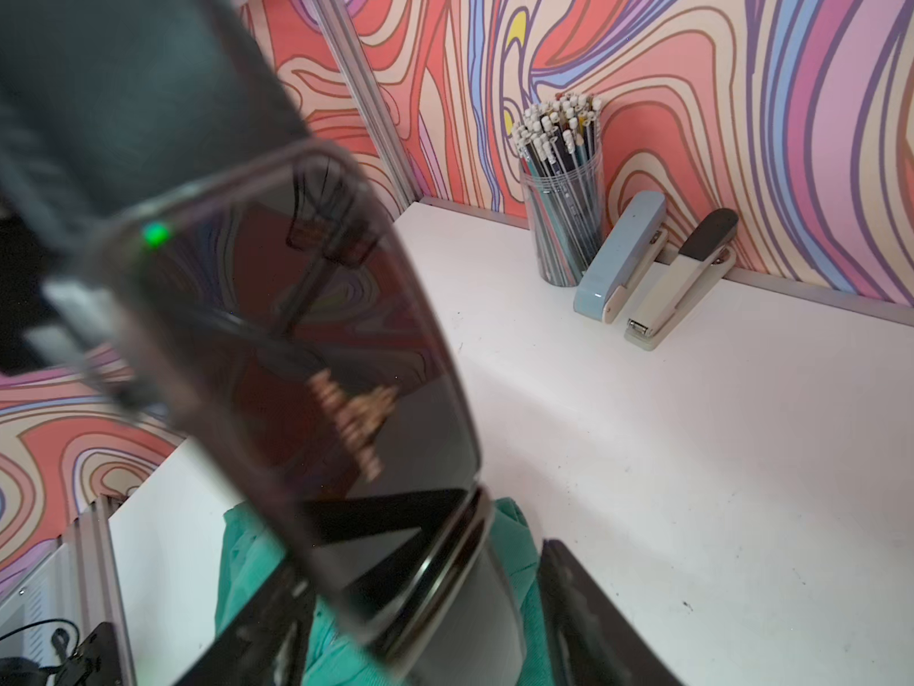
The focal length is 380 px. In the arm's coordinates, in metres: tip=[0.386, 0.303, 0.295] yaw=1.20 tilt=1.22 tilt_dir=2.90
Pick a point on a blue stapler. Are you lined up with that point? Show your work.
Blue stapler: pixel (634, 244)
Going straight down, the gripper lands at: (557, 665)
Error right in the picture ≈ 0.162 m
Error up in the picture ≈ 0.334 m
Picture right, in the arm's axes = (cos(yaw), sin(yaw)) = (cos(1.20), sin(1.20)) = (0.362, 0.932)
Picture up, in the arm's axes = (-sin(yaw), cos(yaw)) = (-0.932, 0.362)
Move = error right × picture right + error up × picture up = 0.162 × (0.362, 0.932) + 0.334 × (-0.932, 0.362) = (-0.253, 0.272) m
Goal = tip + move = (0.386, 0.303) + (-0.253, 0.272) = (0.133, 0.575) m
Distance to move = √((-0.253)² + 0.272²) = 0.371 m
Lined up (within 0.02 m)? 0.371 ≥ 0.02, so no
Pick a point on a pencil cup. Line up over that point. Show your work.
Pencil cup: pixel (561, 196)
Going straight down, the gripper lands at: (557, 665)
Error right in the picture ≈ 0.095 m
Error up in the picture ≈ 0.355 m
Picture right, in the arm's axes = (cos(yaw), sin(yaw)) = (cos(1.20), sin(1.20)) = (0.362, 0.932)
Picture up, in the arm's axes = (-sin(yaw), cos(yaw)) = (-0.932, 0.362)
Move = error right × picture right + error up × picture up = 0.095 × (0.362, 0.932) + 0.355 × (-0.932, 0.362) = (-0.296, 0.217) m
Goal = tip + move = (0.386, 0.303) + (-0.296, 0.217) = (0.090, 0.520) m
Distance to move = √((-0.296)² + 0.217²) = 0.367 m
Lined up already (within 0.02 m)? 0.367 ≥ 0.02, so no
